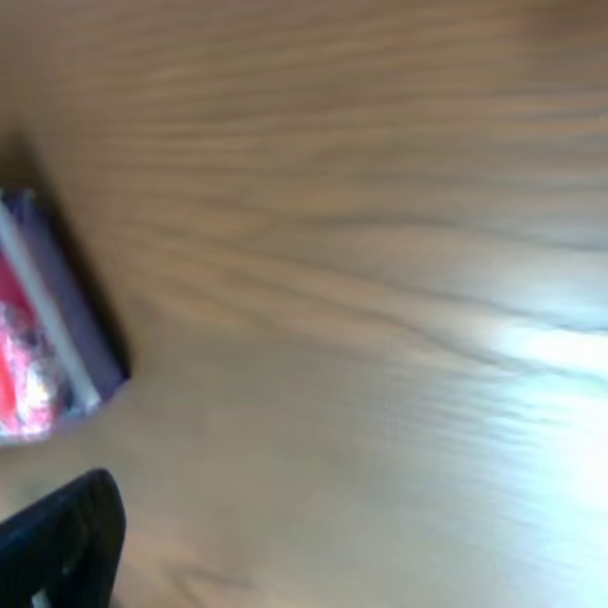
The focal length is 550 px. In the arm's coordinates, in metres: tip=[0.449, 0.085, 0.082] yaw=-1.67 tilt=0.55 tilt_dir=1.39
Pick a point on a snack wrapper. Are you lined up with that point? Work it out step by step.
Snack wrapper: at (9, 345)
Going straight down, the gripper lands at: (539, 317)
Offset right in the image ~ -0.242 m
Offset up in the image ~ -0.053 m
Image right, in the arm's axes = (cos(yaw), sin(yaw)) = (cos(-1.67), sin(-1.67)) = (-0.099, -0.995)
Image up, in the arm's axes = (-sin(yaw), cos(yaw)) = (0.995, -0.099)
Move = offset right * image right + offset up * image up = -0.242 * (-0.099, -0.995) + (-0.053) * (0.995, -0.099) = (-0.029, 0.246) m
New position = tip + move = (0.449, 0.085) + (-0.029, 0.246) = (0.420, 0.331) m
Length of the move = sqrt((-0.029)**2 + 0.246**2) = 0.248 m
Lined up (within 0.02 m)? 0.248 >= 0.02, so no
